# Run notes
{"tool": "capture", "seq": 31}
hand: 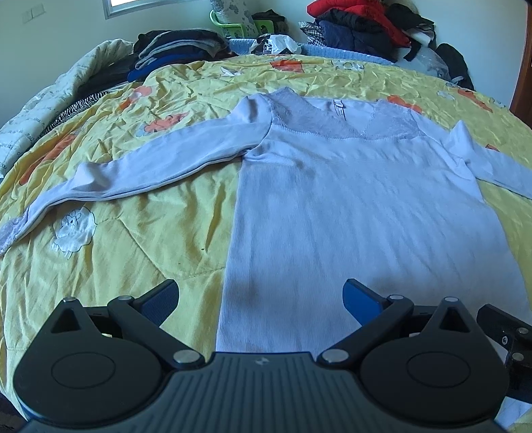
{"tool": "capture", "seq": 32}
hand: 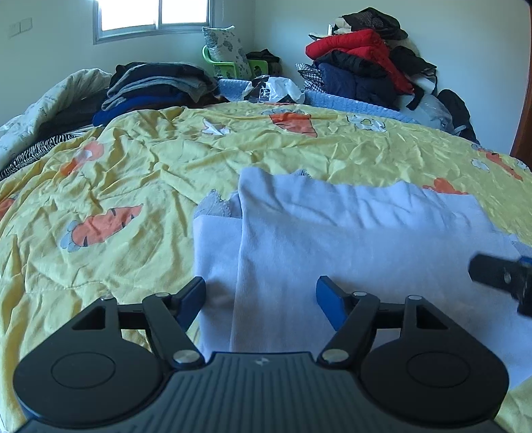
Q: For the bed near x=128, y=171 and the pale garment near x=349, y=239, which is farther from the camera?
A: The bed.
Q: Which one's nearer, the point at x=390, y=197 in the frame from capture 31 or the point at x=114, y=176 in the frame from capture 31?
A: The point at x=390, y=197 in the frame from capture 31.
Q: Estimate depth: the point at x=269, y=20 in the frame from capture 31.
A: Approx. 78.3 inches.
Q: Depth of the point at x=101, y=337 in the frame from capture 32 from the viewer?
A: Approx. 2.3 inches.
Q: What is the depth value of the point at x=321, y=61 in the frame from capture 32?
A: Approx. 54.4 inches.
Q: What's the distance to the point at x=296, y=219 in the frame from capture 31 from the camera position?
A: Approx. 8.8 inches.
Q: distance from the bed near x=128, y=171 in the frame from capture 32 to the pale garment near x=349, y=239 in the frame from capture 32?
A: Approx. 11.1 inches.
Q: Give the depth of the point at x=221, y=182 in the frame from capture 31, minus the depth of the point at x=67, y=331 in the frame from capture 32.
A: 8.2 inches.
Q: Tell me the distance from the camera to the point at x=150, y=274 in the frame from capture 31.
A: Approx. 7.5 inches.
